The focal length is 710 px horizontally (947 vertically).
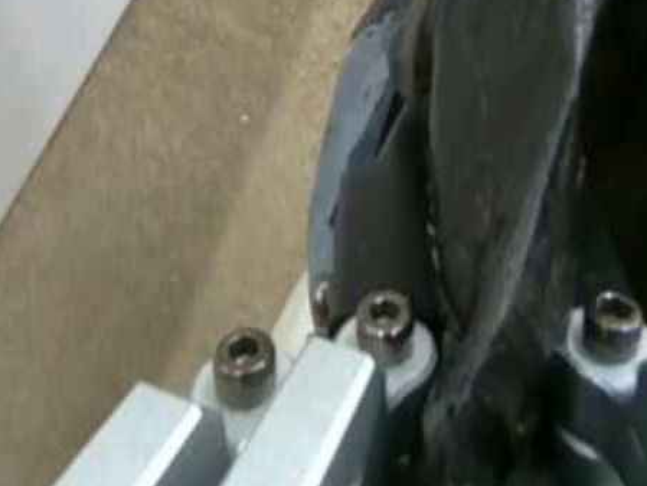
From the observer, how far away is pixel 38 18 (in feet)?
1.561

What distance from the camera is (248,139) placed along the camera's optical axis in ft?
1.932

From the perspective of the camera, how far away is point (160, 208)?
557mm

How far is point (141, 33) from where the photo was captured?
60.4 centimetres

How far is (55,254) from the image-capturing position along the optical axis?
532mm

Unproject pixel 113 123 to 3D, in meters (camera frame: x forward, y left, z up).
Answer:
(0.573, 0.165, 0.072)

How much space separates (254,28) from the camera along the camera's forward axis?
2.059 ft

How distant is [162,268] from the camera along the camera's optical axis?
54.3cm

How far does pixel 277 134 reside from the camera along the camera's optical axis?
596 millimetres

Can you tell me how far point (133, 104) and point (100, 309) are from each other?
0.132 metres

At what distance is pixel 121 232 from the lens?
546mm

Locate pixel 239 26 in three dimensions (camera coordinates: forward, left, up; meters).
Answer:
(0.624, 0.073, 0.144)

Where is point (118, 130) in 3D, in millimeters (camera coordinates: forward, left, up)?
(572, 160, 68)
